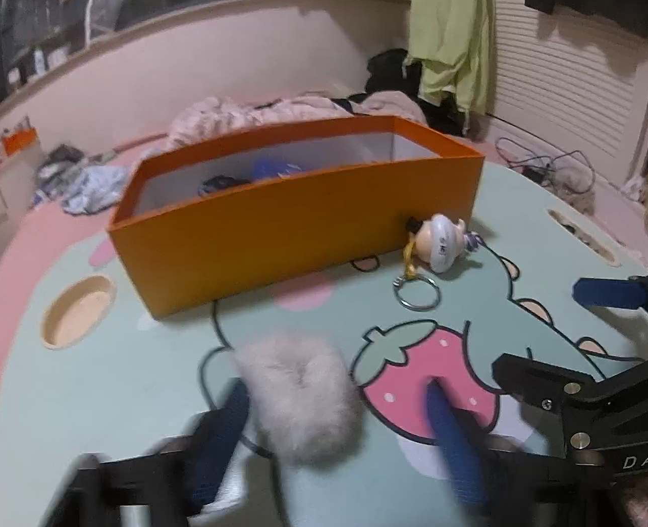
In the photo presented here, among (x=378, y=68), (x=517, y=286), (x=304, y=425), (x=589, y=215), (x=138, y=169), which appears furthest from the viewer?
(x=378, y=68)

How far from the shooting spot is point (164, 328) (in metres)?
0.162

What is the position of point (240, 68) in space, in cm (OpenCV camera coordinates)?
(-36.0, -85.0, 112.2)

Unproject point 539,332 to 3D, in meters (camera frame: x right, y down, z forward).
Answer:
(0.124, 0.036, 0.144)

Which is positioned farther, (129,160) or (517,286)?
(129,160)

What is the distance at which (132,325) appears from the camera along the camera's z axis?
0.165 meters

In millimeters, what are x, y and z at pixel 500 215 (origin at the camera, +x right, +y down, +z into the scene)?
(159, -48, 249)

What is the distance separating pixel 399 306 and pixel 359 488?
0.325 feet

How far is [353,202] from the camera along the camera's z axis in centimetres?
16.9

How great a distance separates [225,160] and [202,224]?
0.404 ft

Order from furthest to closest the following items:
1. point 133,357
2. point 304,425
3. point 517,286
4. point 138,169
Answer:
point 138,169 → point 517,286 → point 133,357 → point 304,425

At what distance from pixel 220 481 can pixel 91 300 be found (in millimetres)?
207

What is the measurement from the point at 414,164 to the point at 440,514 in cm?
17.2

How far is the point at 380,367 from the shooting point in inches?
5.38

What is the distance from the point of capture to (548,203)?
27.8 cm

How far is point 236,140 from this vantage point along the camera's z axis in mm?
240

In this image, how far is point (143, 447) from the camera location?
105 mm

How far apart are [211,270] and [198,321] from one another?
3.1 centimetres

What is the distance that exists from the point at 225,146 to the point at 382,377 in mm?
213

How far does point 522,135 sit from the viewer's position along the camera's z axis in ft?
2.679

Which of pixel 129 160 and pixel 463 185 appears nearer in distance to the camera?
pixel 463 185

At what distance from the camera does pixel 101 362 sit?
14.3cm
